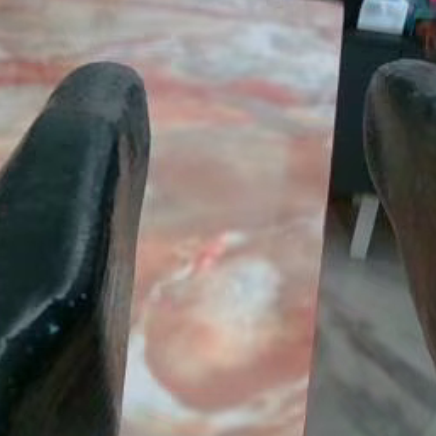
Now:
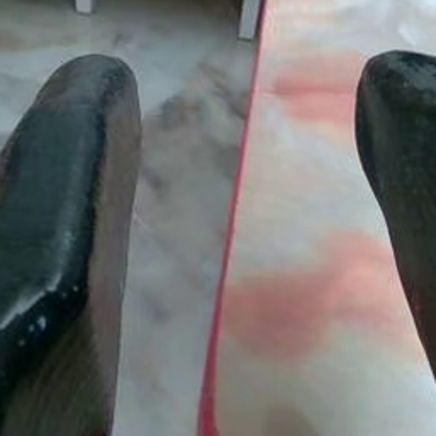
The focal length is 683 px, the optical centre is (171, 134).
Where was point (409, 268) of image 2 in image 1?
on the gripper
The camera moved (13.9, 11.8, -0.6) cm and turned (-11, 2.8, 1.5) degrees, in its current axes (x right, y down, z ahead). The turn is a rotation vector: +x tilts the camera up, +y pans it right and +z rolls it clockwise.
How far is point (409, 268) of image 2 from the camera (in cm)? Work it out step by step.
In image 1: it moves with the camera, so can't triangulate
Depth ~ 9.1 cm
